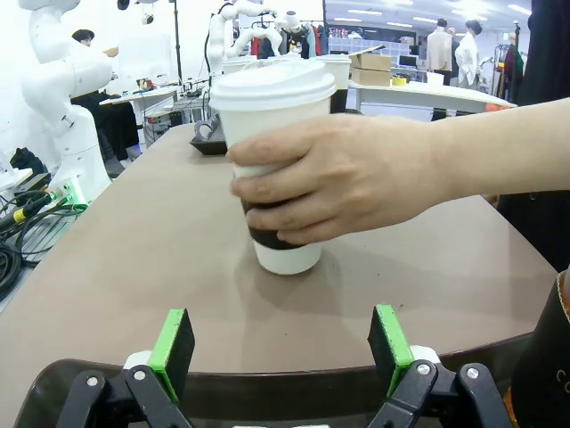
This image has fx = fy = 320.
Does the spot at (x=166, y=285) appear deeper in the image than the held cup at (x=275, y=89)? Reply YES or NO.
YES
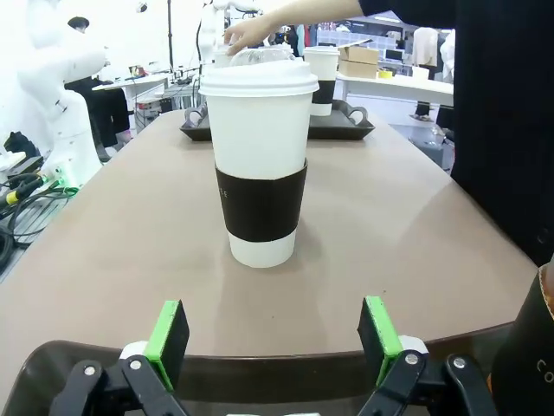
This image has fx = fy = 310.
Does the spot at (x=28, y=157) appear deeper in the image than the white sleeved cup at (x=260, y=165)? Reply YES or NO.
YES
